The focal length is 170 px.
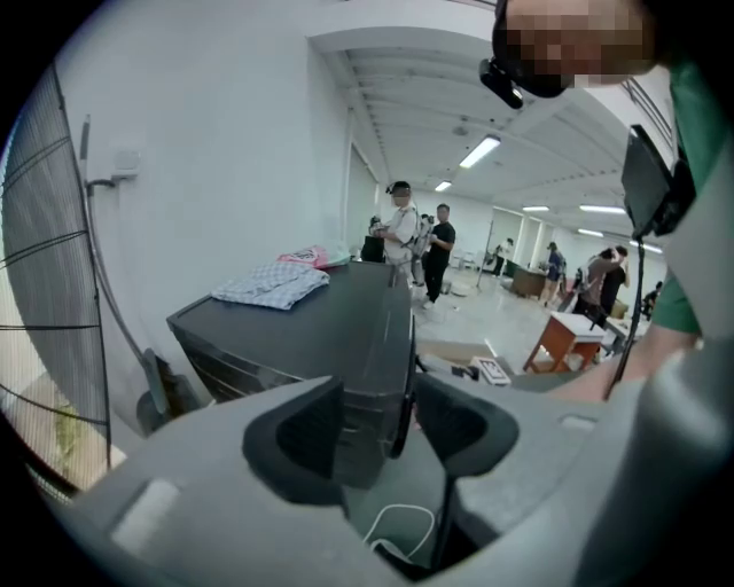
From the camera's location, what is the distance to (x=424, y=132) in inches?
81.43

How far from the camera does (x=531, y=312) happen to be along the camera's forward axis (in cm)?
289.7

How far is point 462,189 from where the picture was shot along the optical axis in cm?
428.0

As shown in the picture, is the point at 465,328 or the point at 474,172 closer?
the point at 465,328

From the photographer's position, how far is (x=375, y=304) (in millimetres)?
386

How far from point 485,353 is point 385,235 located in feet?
5.559

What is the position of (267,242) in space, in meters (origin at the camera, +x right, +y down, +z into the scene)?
(-0.585, -0.257, 0.847)

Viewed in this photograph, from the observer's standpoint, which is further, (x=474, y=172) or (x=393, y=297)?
(x=474, y=172)

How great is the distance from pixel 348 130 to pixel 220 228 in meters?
1.880

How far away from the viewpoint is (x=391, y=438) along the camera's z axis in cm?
22.8

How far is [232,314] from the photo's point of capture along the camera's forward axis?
28.5cm

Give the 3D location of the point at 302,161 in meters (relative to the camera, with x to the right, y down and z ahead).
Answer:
(-0.492, -0.877, 0.971)

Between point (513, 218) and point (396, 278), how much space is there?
19.212 feet

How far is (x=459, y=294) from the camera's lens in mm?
3279

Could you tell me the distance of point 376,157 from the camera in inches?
120.26

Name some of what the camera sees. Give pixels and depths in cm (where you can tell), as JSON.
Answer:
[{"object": "machine", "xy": [333, 333], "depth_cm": 28.1}, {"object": "orange table", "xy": [562, 343]}]

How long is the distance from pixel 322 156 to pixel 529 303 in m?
4.880

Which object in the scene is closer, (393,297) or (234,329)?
(234,329)
